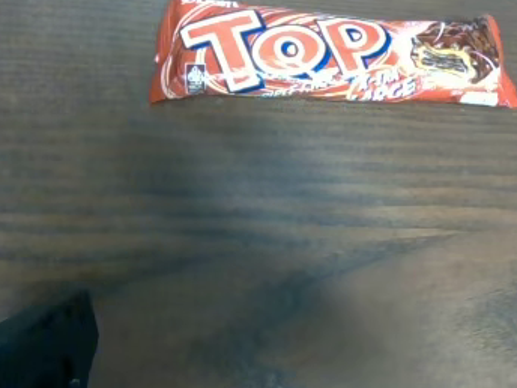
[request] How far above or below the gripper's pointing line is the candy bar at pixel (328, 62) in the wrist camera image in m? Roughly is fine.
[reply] Up 0.01 metres.
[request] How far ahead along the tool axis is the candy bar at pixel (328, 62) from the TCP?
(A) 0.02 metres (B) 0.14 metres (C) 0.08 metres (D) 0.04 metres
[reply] B
